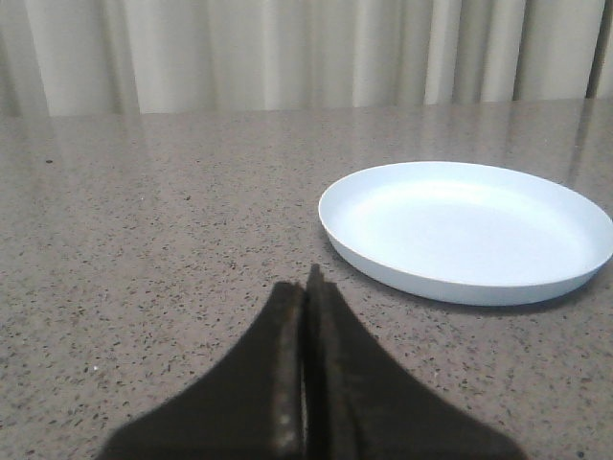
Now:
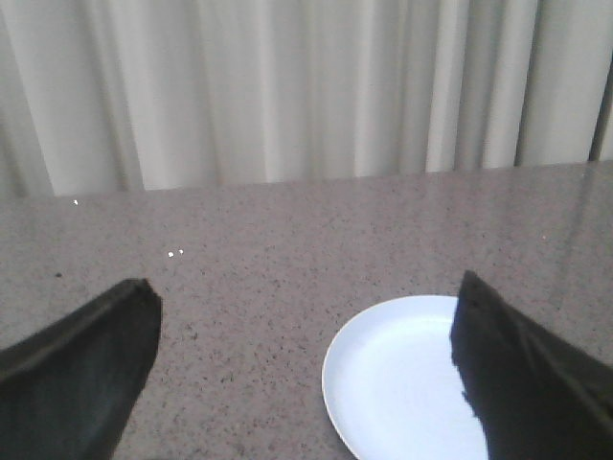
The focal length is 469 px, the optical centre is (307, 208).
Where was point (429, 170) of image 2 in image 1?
[428, 103]
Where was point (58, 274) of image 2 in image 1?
[49, 161]
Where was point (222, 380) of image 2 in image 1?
[215, 224]
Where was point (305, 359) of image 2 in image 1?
[300, 212]
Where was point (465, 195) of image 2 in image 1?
[465, 117]
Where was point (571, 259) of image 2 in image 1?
[572, 152]
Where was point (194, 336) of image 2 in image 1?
[187, 198]
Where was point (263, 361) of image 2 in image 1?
[258, 213]
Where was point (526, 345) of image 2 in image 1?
on the gripper
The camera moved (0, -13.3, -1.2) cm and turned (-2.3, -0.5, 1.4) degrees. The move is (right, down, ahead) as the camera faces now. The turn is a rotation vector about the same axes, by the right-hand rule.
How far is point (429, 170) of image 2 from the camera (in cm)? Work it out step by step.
Same point in image 1: (428, 103)
Lens distortion: small
Corrected for the turn = (428, 103) rotated by (2.3, 0.5, -1.4) degrees = (431, 80)
Disparity in y = 80 − 170 = -90 px
Pixels from centre = 80 − 208 = -128 px
Depth = (focal length × move down − pixels from centre × move ahead) ÷ disparity = (469 × (-13.3) − (-128) × (-1.2)) ÷ (-90) = (-6237.7 − 153.6) ÷ (-90) = -6391.3 ÷ (-90) = 71.0 cm
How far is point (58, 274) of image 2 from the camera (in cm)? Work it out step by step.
Same point in image 1: (49, 161)
Lens distortion: small
Corrected for the turn = (49, 161) rotated by (2.3, 0.5, -1.4) degrees = (52, 148)
Disparity in y = 148 − 274 = -126 px
Pixels from centre = 148 − 208 = -60 px
Depth = (focal length × move down − pixels from centre × move ahead) ÷ disparity = (469 × (-13.3) − (-60) × (-1.2)) ÷ (-126) = (-6237.7 − 72) ÷ (-126) = -6309.7 ÷ (-126) = 50.1 cm
